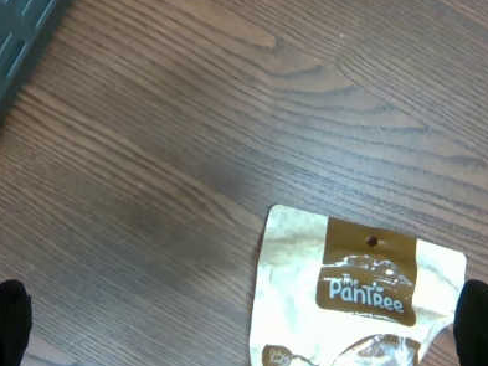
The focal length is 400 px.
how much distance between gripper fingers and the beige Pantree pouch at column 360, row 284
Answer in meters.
0.214 meters

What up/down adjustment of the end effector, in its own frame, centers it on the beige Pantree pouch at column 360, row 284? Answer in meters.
down 0.130 meters

